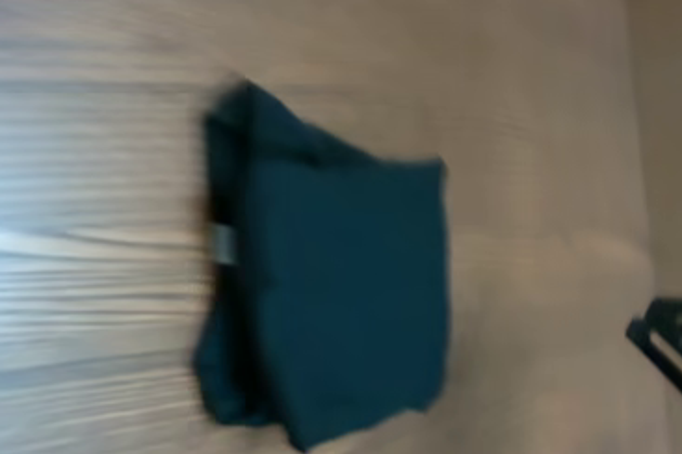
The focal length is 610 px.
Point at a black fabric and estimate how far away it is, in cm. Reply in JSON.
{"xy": [318, 358], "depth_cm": 37.6}
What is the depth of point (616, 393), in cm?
76.7
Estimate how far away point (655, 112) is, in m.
0.87
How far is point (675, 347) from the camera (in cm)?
31.0
